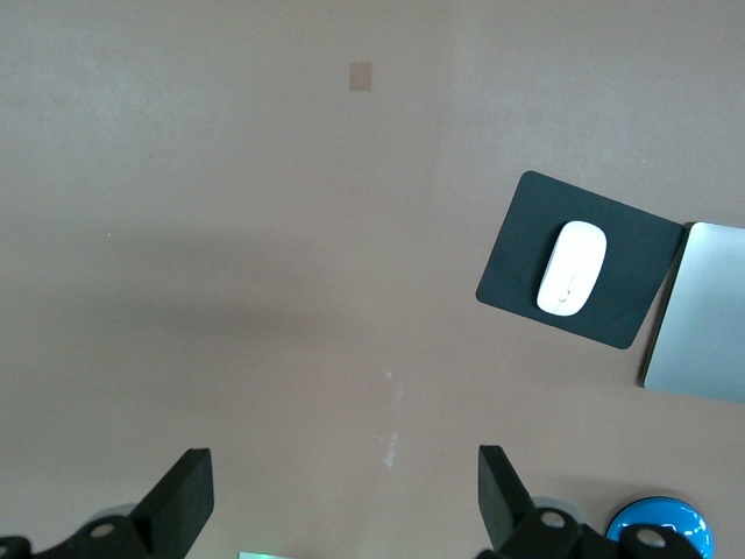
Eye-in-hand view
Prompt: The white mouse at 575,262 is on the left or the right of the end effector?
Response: right

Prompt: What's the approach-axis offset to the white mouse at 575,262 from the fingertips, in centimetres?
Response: 35.4 centimetres

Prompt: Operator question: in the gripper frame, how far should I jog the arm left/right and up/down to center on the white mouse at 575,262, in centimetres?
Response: 23.7 centimetres right, then 5.6 centimetres up

